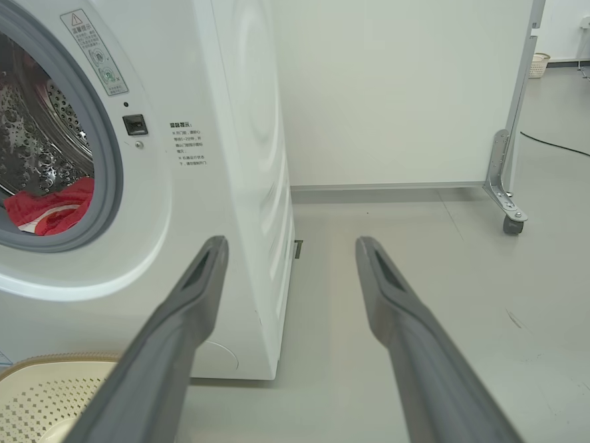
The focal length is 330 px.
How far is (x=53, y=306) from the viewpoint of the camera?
0.478 metres

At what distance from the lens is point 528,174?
1.173 meters

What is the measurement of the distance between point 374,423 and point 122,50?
58.7cm

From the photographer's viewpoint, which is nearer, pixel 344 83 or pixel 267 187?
pixel 267 187

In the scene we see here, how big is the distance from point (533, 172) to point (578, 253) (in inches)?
18.15

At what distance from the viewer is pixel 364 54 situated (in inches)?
32.19

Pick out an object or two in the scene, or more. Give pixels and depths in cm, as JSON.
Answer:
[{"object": "caster", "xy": [511, 224], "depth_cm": 87.4}, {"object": "cream basket", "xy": [19, 410], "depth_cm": 46.3}, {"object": "white washing machine", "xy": [226, 110], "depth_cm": 34.0}]

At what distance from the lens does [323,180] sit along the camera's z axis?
1.014 m

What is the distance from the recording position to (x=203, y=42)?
0.948 ft

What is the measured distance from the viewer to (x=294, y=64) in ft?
2.744

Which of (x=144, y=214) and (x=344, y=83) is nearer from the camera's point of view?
(x=144, y=214)

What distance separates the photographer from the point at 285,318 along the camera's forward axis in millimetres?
706

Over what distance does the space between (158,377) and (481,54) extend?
0.966 m

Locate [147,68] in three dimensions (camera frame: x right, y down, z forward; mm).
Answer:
(-132, -137, 298)

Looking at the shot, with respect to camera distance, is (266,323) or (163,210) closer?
(163,210)

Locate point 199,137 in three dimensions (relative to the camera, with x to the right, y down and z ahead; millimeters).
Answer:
(-95, -83, 329)

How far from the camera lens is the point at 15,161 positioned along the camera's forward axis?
0.568 meters

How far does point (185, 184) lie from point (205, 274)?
286 millimetres
